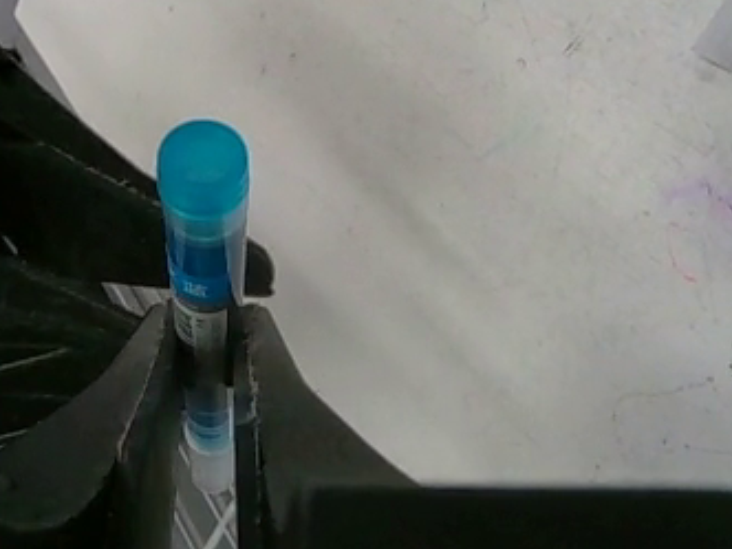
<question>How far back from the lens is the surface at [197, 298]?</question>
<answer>4.6 inches</answer>
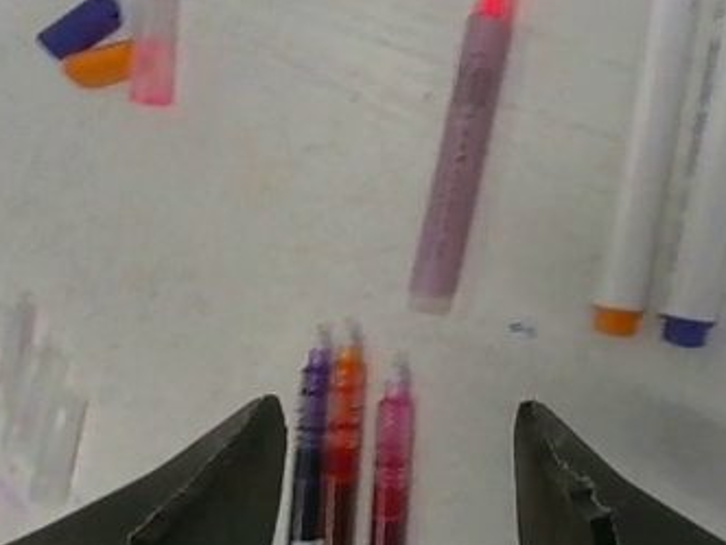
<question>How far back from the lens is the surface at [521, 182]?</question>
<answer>9.1 inches</answer>
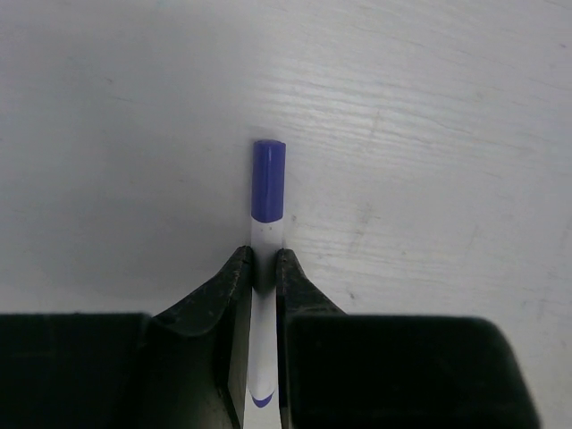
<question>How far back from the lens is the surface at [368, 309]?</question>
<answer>6.6 inches</answer>
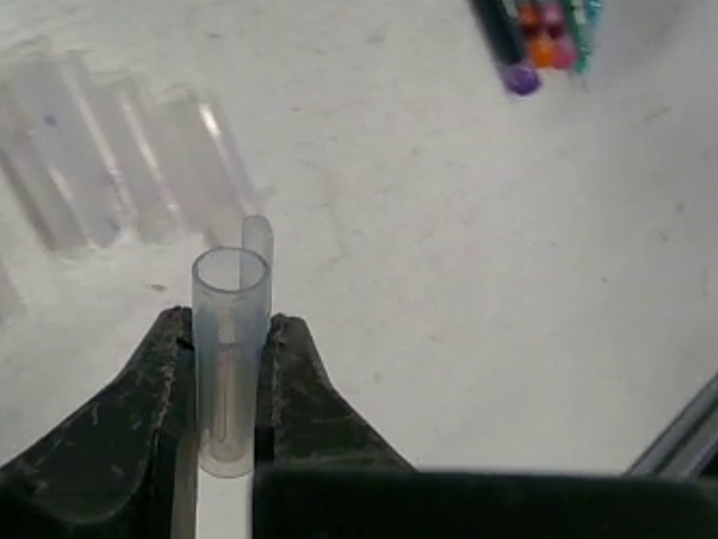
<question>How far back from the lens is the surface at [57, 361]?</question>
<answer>7.6 inches</answer>
